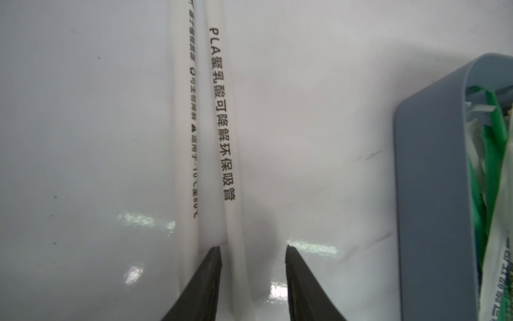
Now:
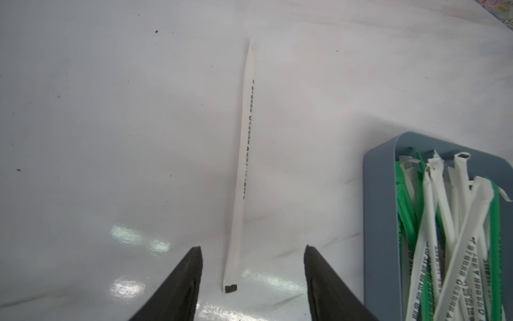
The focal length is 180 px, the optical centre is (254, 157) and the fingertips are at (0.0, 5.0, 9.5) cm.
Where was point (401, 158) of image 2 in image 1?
[465, 103]
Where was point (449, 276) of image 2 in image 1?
out of view
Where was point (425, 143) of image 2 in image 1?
[505, 74]
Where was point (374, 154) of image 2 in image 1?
[420, 100]
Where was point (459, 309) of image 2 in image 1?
out of view
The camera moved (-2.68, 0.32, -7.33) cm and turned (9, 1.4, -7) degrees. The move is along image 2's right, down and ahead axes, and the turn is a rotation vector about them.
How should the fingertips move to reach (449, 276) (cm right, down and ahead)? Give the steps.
Match in image 1: out of view, so can't triangulate
Depth: about 16.8 cm
Right of the camera: about 18.3 cm
Down from the camera: about 10.5 cm
Offset = (right, down, depth) - fingertips = (18.3, 10.5, 16.8) - (0.0, 5.0, 9.5) = (18.3, 5.5, 7.3) cm
Between the fingers? no
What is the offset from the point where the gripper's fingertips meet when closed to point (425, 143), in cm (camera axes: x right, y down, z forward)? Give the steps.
Match in image 1: (505, 74)
Lens distortion: small
With the camera's turn undone = (505, 74) rotated by (-9, -1.4, 7) degrees = (488, 136)
Disparity in x = 488 - 425 = 63 px
Pixels from centre = 488 - 254 = 234 px
Depth = (focal length * move right - pixels from centre * move ahead) / disparity = (180 * (-2.68) - 234 * (-7.33)) / 63 = (-482.4 - (-1715.22)) / 63 = 1232.82 / 63 = 19.6 cm
Right of the camera: about 18.7 cm
Down from the camera: about -1.4 cm
Offset = (right, down, depth) - fingertips = (18.7, -1.4, 19.6) - (0.0, 5.0, 9.5) = (18.7, -6.4, 10.1) cm
Between the fingers? no
